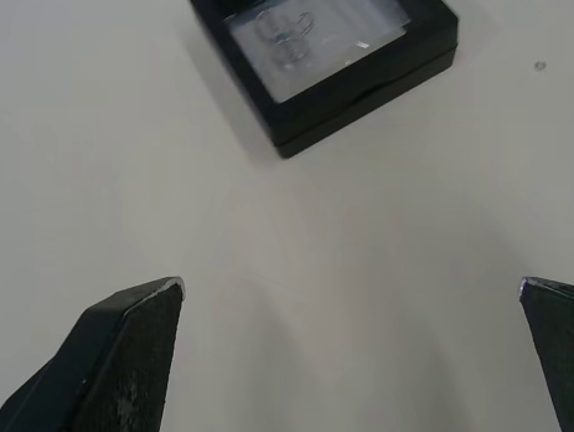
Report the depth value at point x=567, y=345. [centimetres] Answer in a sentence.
From where the picture was taken, point x=567, y=345 is about 8.0 centimetres away.
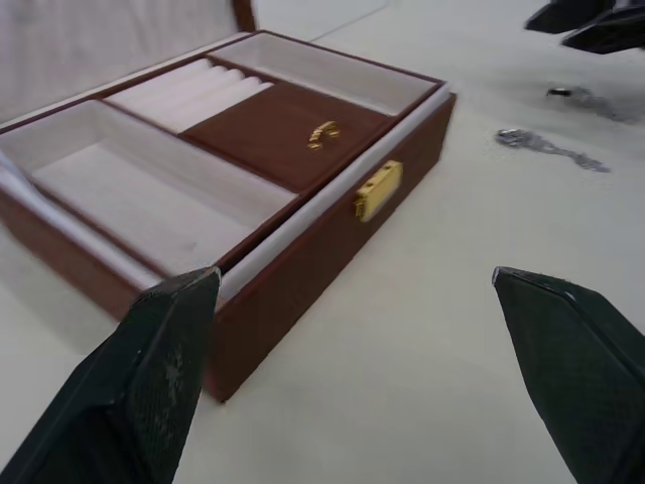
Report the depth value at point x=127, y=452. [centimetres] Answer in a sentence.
From where the picture was taken, point x=127, y=452 is about 5.7 centimetres away.
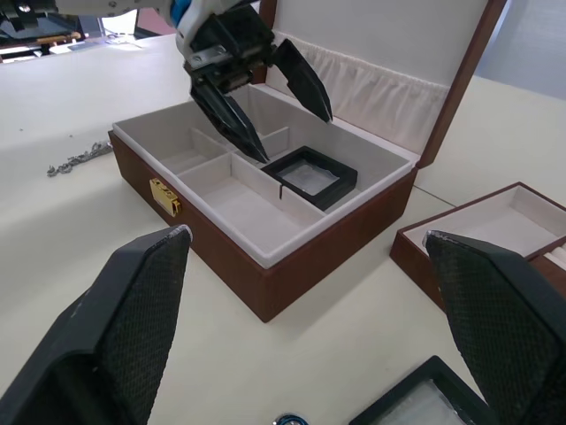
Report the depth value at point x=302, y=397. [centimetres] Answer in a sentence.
From where the picture was taken, point x=302, y=397 is about 19.4 centimetres away.
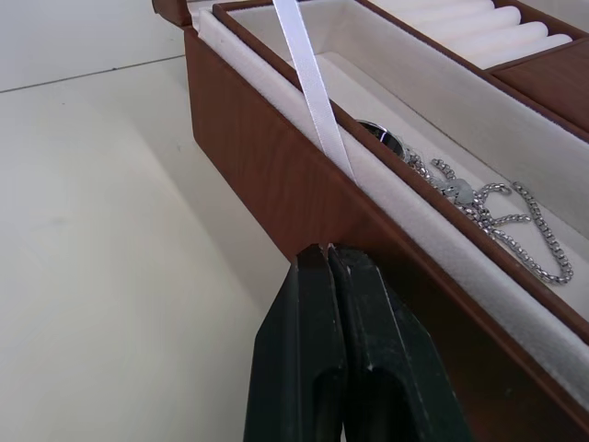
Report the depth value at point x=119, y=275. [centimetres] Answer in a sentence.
From where the picture was taken, point x=119, y=275 is about 11.9 centimetres away.
